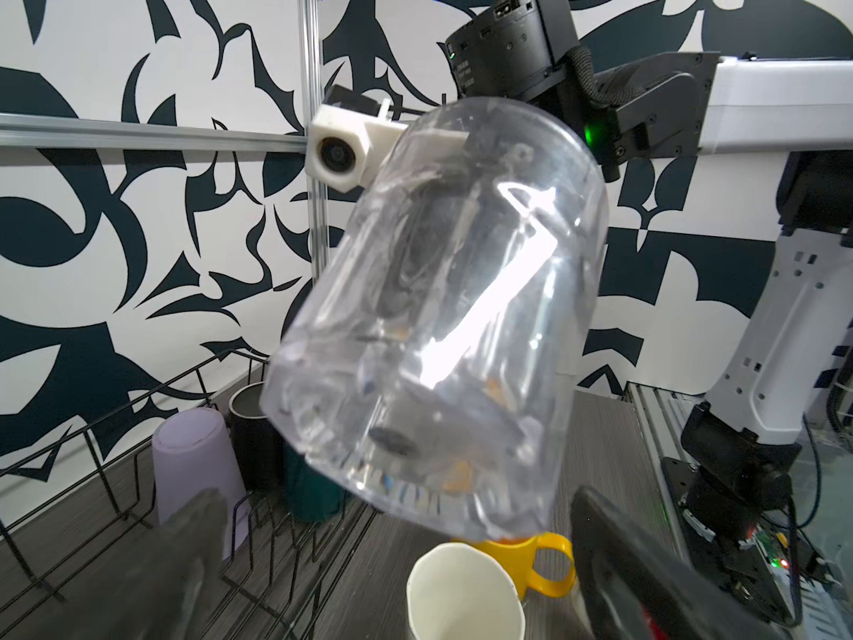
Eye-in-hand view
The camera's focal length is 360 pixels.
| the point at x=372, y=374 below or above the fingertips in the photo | above |
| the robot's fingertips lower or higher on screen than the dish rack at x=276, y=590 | higher |
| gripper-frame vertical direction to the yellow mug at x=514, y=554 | down |
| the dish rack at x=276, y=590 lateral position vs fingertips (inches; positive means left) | 5 |
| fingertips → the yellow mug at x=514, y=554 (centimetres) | 29 |
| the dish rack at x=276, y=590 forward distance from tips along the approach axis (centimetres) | 14 |
